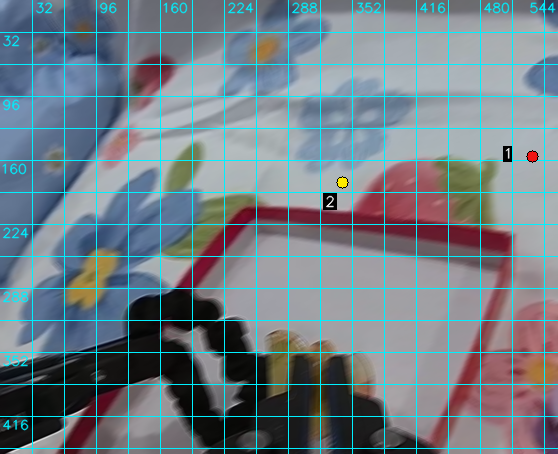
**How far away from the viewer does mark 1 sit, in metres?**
Around 0.203 metres.

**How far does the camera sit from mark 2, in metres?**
Around 0.296 metres.

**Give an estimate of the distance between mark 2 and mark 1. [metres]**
Around 0.147 metres.

